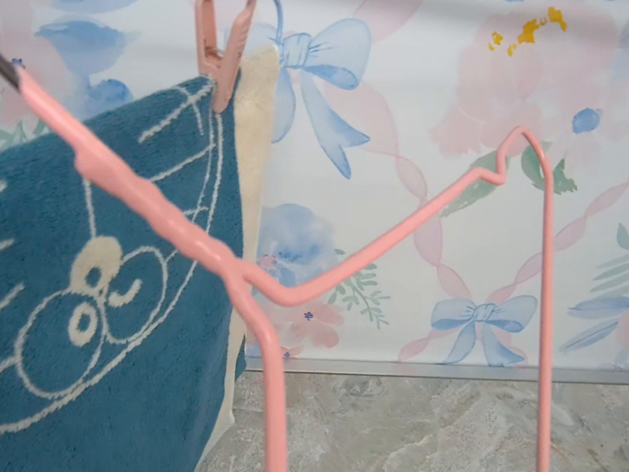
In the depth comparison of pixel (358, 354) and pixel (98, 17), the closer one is pixel (98, 17).
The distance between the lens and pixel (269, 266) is 0.58 m.
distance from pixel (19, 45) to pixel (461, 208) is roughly 0.49 m
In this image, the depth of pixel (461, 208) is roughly 0.57 m.
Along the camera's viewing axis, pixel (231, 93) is 0.28 m out.
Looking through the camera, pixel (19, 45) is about 0.42 m away.
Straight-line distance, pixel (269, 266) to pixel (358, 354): 0.19 m.
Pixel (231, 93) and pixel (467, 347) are 0.54 m apart.
